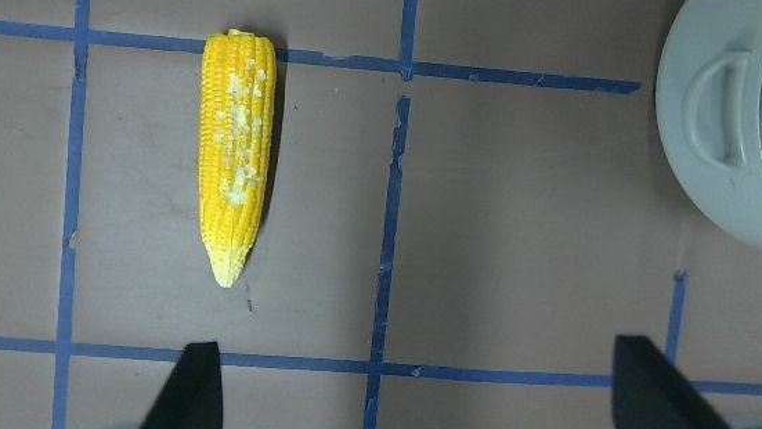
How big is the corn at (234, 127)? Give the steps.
True size ≈ 18.9 cm
Edges: (224, 287), (241, 33)
Size in pixels = √((241 − 224)² + (287 − 33)²) = 255 px
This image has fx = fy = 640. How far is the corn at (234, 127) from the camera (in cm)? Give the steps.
Distance from the camera = focal length × true size ÷ size in pixels = 640 × 18.9 ÷ 255 = 47.4 cm
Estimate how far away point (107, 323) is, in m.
0.490
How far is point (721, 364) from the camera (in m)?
0.527
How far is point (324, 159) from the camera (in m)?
0.488
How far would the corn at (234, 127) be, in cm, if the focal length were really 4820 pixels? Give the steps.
Distance from the camera = focal length × true size ÷ size in pixels = 4820 × 18.9 ÷ 255 = 357.2 cm
